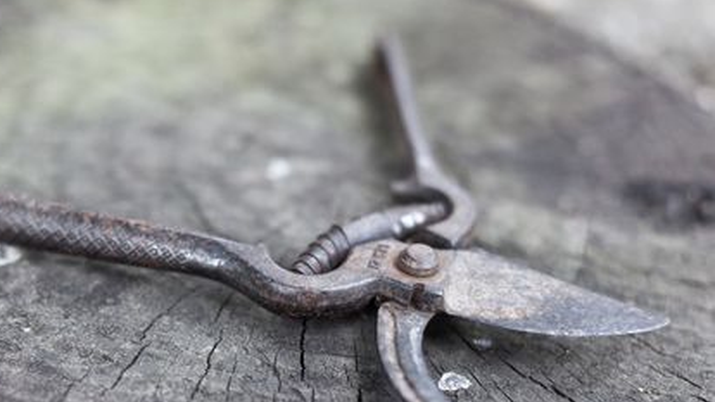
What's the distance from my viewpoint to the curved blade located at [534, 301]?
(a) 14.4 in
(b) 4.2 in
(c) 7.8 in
a

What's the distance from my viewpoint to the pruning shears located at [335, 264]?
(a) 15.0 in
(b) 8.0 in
a

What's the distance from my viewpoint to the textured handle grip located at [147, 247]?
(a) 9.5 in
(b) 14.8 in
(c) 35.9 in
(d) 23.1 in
b

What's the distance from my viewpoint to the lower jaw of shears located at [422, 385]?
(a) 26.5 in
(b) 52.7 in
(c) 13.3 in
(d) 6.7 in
c

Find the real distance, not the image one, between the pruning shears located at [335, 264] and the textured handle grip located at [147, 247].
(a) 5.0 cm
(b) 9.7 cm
a

